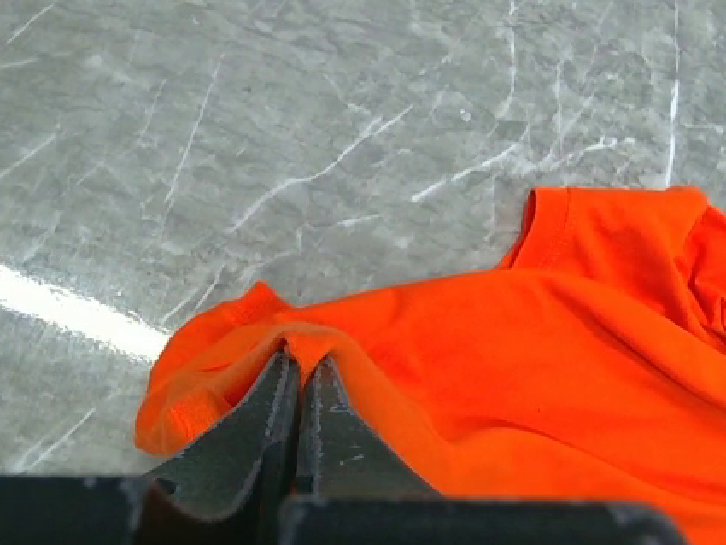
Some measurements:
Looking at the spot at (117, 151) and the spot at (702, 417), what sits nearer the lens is the spot at (117, 151).
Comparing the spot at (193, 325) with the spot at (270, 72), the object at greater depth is the spot at (270, 72).
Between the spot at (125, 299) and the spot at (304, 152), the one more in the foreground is the spot at (125, 299).
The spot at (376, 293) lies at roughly 13.4 inches from the camera.
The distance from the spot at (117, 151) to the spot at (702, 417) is 13.5 inches.
